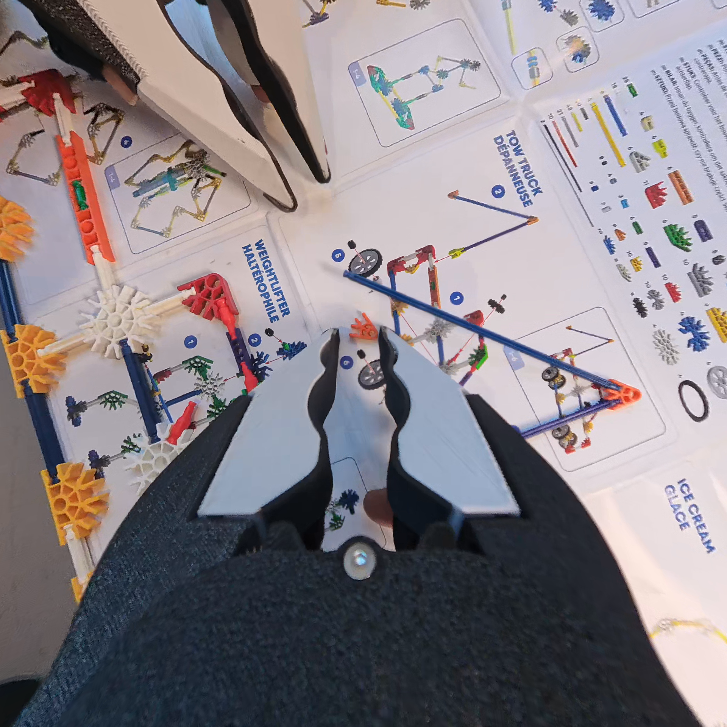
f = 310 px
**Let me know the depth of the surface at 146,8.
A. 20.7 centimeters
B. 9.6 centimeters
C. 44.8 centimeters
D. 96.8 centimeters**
B

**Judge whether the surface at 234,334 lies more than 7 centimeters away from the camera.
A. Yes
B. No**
A

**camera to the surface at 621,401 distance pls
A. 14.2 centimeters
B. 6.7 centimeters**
A

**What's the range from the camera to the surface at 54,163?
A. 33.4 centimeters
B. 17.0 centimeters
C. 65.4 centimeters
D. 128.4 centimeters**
B

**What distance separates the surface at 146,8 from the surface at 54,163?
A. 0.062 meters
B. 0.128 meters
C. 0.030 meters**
B

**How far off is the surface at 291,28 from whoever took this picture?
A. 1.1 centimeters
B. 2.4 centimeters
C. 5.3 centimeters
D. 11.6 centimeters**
D

